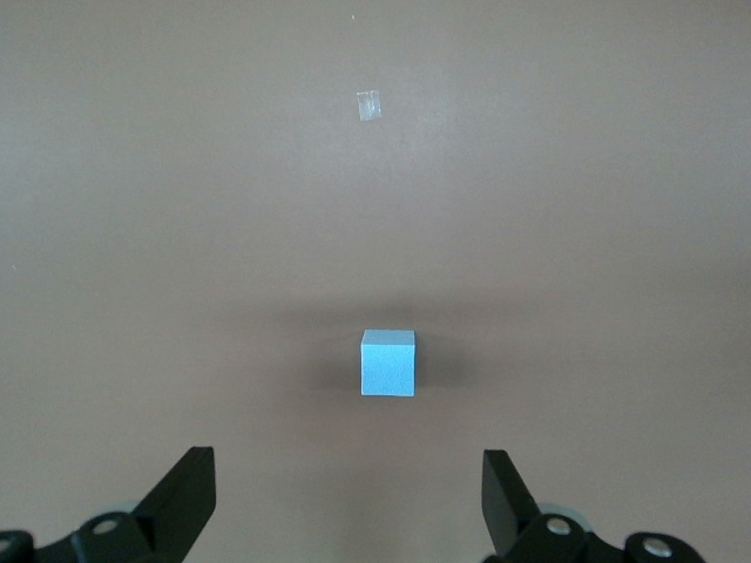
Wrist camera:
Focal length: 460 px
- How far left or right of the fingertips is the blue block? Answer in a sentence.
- The TCP must translate sideways to align with the blue block, by 0.019 meters right.
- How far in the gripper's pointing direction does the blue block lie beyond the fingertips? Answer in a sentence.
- Along where the gripper points, the separation between its tips and the blue block is 0.340 meters.
